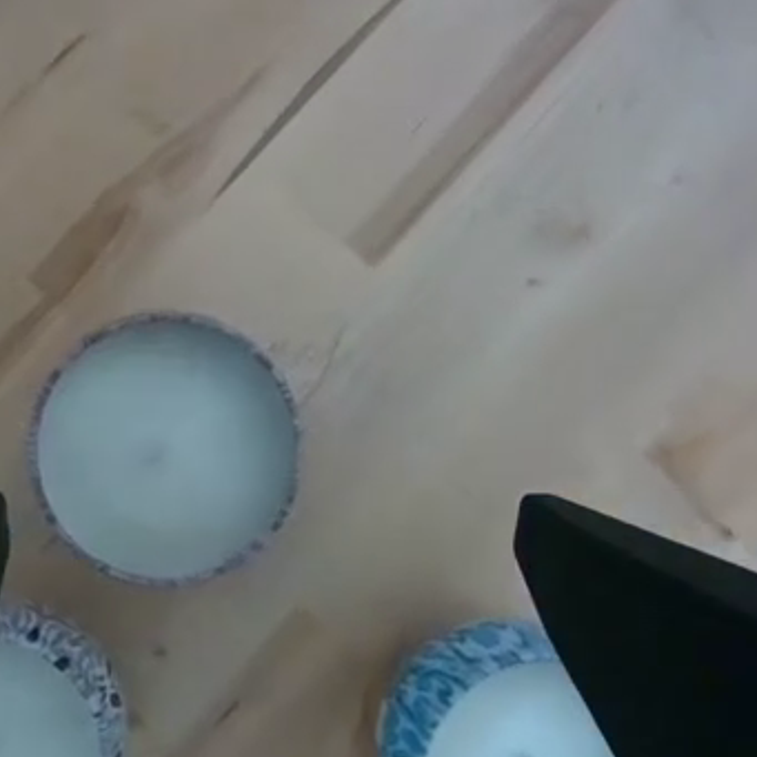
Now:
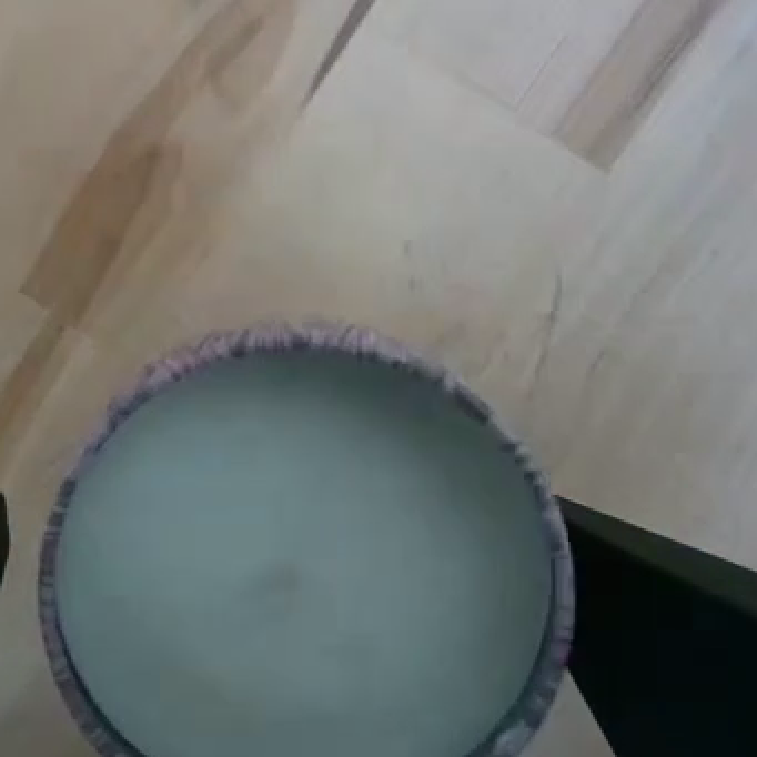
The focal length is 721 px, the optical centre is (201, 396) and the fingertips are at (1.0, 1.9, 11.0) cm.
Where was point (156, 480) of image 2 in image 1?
[99, 386]
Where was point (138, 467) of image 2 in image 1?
[91, 378]
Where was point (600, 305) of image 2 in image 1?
[363, 339]
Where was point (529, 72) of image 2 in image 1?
[340, 205]
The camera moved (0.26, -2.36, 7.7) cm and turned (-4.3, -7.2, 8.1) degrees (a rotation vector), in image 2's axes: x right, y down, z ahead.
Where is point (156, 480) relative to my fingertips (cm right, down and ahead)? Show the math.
Same point in image 1: (99, 386)
Lens distortion: small
Without the rotation = (99, 386) rotated by (4.3, 7.2, -8.1) degrees = (186, 340)
Shift in y = 340 - 480 = -140 px
Pixels from centre = 340 - 396 = -56 px
Depth = (focal length * move down - pixels from centre * move ahead) / shift = (721 * (-2.36) - (-56) * 7.7) / (-140) = (-1701.56 - (-431.2)) / (-140) = -1270.36 / (-140) = 9.1 cm
Right of the camera = (x - centre x) * depth / focal length = (156 - 201) * 9.1 / 721 = -0.6 cm
Down from the camera = (y - centre y) * depth / focal length = (480 - 396) * 9.1 / 721 = 1.1 cm
From the fingertips = (right, down, depth) - fingertips = (-0.6, 1.1, 9.1) - (1.0, 1.9, 11.0) = (-1.6, -0.8, -1.9) cm
Between the fingers? maybe
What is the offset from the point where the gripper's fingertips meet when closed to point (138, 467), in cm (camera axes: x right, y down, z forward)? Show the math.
Same point in image 1: (91, 378)
Lens distortion: small
Without the rotation = (91, 378) rotated by (4.3, 7.2, -8.1) degrees = (177, 334)
Shift in y = 334 - 467 = -133 px
Pixels from centre = 334 - 396 = -62 px
Depth = (focal length * move down - pixels from centre * move ahead) / shift = (721 * (-2.36) - (-62) * 7.7) / (-133) = (-1701.56 - (-477.4)) / (-133) = -1224.16 / (-133) = 9.2 cm
Right of the camera = (x - centre x) * depth / focal length = (138 - 201) * 9.2 / 721 = -0.8 cm
Down from the camera = (y - centre y) * depth / focal length = (467 - 396) * 9.2 / 721 = 0.9 cm
From the fingertips = (right, down, depth) - fingertips = (-0.8, 0.9, 9.2) - (1.0, 1.9, 11.0) = (-1.8, -1.0, -1.8) cm
Between the fingers? maybe
